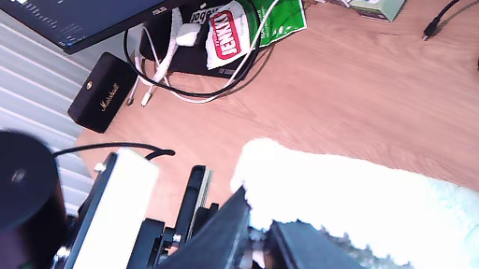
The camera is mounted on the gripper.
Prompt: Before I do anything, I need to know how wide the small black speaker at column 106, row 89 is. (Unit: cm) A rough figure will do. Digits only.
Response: 9

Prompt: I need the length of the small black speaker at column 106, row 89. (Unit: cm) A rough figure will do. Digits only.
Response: 16

